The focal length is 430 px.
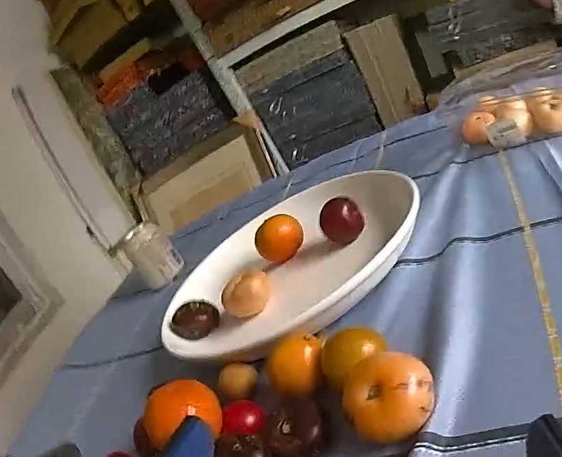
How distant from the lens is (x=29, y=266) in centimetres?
138.2

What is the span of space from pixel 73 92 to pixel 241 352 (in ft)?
5.843

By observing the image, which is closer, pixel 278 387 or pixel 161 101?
pixel 278 387

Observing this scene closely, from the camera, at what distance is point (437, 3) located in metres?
1.154

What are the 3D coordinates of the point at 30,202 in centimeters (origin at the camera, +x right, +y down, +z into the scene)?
(-95.4, -13.8, 142.1)

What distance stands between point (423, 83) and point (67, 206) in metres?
1.371

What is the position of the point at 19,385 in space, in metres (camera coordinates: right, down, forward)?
(-0.877, 0.443, 1.132)

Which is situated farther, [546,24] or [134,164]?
[134,164]

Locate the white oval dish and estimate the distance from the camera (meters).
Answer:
(375, 266), 0.263 meters

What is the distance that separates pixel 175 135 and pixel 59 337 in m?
0.891

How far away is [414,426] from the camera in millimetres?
167

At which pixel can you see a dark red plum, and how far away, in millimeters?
(342, 219), 361 millimeters

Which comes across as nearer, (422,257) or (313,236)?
(422,257)

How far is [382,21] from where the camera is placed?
1.239 metres

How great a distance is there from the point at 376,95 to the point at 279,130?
0.359 metres

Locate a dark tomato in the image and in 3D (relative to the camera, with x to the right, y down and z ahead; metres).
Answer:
[195,320], at (-0.076, 0.077, 0.362)

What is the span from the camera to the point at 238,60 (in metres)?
1.418

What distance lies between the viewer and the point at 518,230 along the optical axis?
0.267 m

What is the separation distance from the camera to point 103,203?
1.675 metres

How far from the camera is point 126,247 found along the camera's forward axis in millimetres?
589
